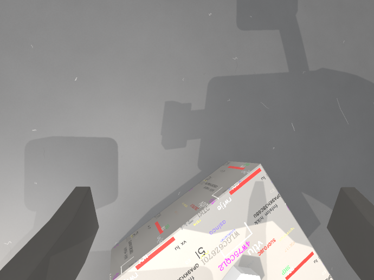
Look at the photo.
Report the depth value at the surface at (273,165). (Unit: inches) About 8.4 inches
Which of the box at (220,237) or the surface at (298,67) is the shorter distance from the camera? The box at (220,237)
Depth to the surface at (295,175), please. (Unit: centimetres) About 21.8 centimetres
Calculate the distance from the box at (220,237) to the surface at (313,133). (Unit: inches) About 5.2 inches
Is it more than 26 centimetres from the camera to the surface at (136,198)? Nope
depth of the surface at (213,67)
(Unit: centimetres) About 20.3 centimetres
